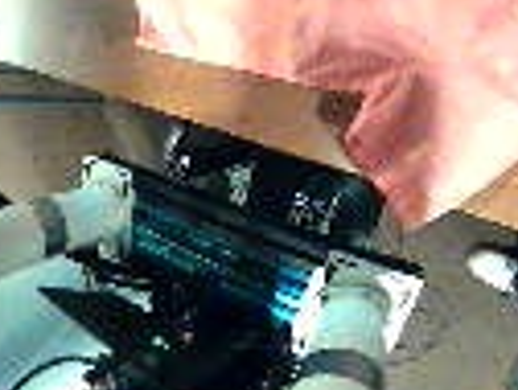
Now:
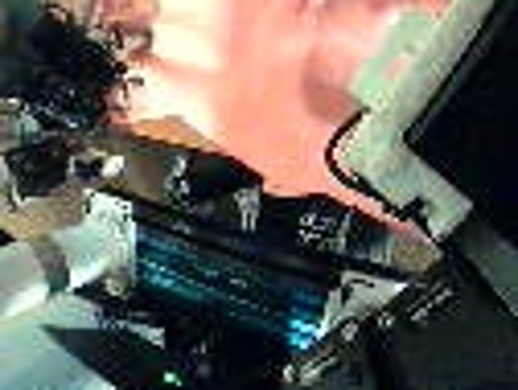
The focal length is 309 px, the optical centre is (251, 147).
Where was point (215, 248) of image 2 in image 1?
[209, 220]
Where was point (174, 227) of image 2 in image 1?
[171, 197]
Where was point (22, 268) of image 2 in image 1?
[23, 231]
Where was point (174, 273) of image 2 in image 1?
[169, 241]
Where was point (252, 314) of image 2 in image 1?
[241, 285]
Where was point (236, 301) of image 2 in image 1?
[227, 272]
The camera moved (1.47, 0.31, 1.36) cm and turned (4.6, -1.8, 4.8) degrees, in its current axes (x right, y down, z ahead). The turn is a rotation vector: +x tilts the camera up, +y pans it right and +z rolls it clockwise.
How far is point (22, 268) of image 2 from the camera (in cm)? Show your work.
In image 1: (23, 231)
Lens distortion: too large to triangulate
Estimated depth ≈ 34.1 cm
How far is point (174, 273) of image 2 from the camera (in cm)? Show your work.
In image 1: (169, 241)
Lens distortion: too large to triangulate
Estimated depth ≈ 47.0 cm
